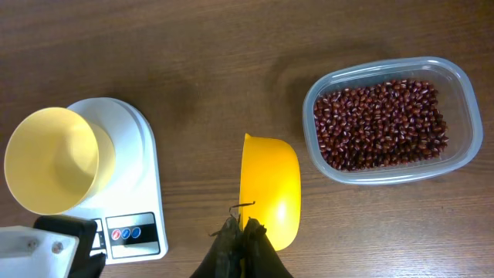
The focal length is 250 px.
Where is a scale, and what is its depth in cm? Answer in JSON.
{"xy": [124, 208], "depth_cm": 32.5}
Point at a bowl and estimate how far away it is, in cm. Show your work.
Pixel: (433, 69)
Edge pixels: (306, 139), (476, 105)
Size in the image = √((476 − 306)² + (139 − 105)²) = 173 px
Physical size ≈ 16.4 cm
Distance from the camera = focal length × physical size ÷ size in the image = 250 × 16.4 ÷ 173 = 23.7 cm
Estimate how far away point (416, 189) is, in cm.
30.4
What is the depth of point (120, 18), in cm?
38.8
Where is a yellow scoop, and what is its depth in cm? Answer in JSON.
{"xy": [282, 198], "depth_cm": 11.5}
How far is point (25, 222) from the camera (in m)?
0.366
